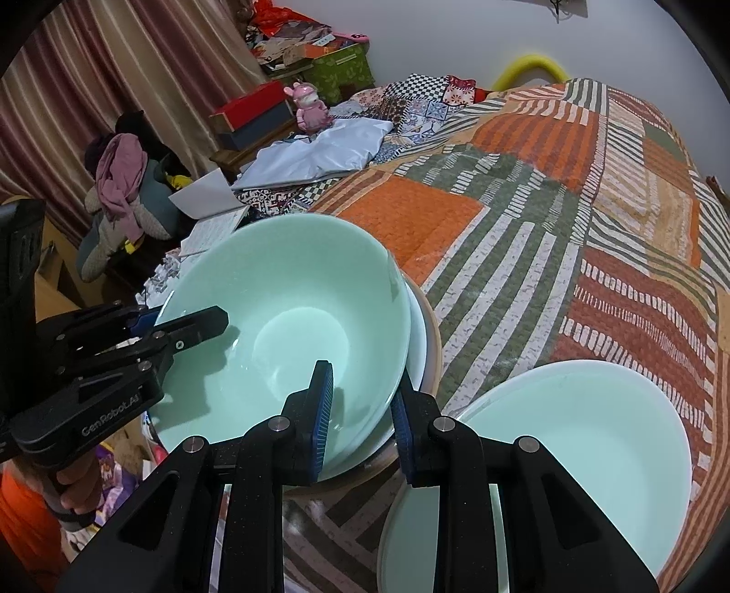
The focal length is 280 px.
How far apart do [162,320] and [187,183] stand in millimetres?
1272

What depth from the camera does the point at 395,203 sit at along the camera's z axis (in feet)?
0.88

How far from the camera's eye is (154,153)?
2.930ft

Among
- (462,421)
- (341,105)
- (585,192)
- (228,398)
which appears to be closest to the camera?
(462,421)

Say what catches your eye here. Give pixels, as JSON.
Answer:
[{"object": "flat mint-green plate", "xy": [588, 438]}]

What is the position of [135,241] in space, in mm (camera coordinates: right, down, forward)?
(-886, -244, 853)

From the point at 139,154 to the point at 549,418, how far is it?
1377 millimetres

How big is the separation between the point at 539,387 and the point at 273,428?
0.12 m

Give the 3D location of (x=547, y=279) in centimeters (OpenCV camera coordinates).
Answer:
(14.5, -1.7, 17.8)

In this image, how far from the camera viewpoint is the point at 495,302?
181 mm

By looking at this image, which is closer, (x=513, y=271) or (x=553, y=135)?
(x=513, y=271)

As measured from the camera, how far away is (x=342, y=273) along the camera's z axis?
0.15 m

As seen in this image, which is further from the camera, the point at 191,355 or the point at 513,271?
the point at 513,271

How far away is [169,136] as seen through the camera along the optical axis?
41.41 inches

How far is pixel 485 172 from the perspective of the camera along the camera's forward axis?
280mm

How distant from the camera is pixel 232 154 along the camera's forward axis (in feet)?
2.89

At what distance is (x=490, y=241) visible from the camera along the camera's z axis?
217 mm

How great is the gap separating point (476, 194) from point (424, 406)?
0.797ft
